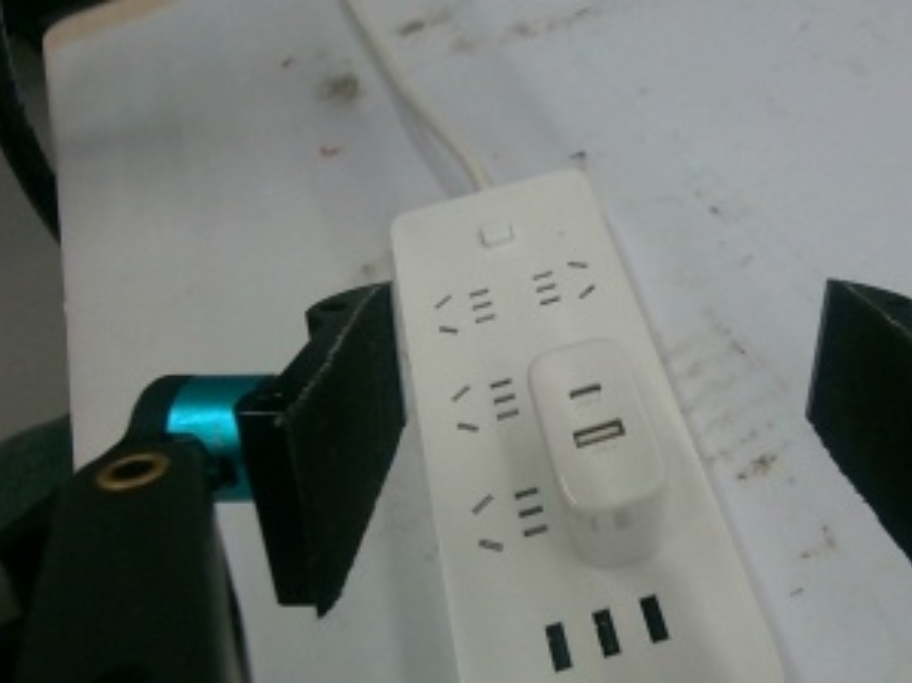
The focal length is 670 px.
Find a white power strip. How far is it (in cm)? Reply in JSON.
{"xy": [620, 647], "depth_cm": 18.3}
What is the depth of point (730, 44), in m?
0.37
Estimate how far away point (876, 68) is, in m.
0.34
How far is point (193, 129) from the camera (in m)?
0.39
